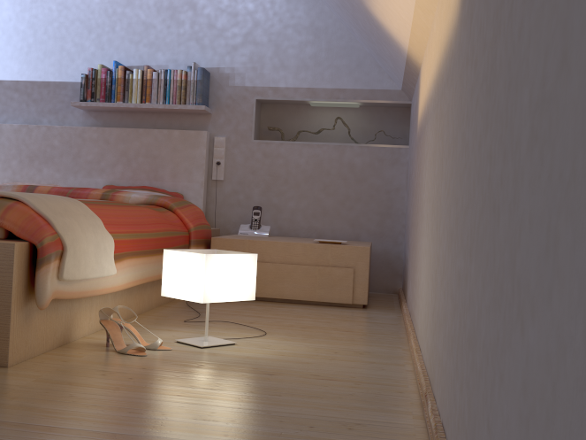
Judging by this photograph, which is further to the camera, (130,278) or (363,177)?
(363,177)

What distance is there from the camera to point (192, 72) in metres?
5.03

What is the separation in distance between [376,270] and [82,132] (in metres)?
2.17

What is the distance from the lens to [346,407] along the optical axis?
202 centimetres

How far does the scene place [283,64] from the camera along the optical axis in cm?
517

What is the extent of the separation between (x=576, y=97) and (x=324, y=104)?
15.2 ft

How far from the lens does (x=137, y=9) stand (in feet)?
17.3

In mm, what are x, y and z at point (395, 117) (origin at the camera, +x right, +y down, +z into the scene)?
(694, -699, 5388)

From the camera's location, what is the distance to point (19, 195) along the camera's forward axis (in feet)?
7.96

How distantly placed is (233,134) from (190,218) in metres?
1.21

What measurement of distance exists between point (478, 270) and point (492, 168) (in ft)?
0.60

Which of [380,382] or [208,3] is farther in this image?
[208,3]

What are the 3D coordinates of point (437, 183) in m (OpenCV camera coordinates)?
(0.42, -0.11, 2.31)

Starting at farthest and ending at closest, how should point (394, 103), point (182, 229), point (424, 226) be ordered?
point (394, 103) > point (182, 229) > point (424, 226)

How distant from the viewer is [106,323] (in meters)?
2.63

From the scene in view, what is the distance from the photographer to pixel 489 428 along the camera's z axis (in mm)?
1061

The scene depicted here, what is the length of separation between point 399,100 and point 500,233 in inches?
163

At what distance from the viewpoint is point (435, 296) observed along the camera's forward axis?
2.15 m

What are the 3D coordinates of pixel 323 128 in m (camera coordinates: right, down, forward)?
(0.21, -0.61, 5.29)

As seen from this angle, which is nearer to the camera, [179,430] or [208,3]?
[179,430]

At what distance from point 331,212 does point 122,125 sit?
5.07ft

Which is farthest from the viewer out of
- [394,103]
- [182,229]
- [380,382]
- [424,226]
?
[394,103]

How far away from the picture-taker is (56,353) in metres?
2.46
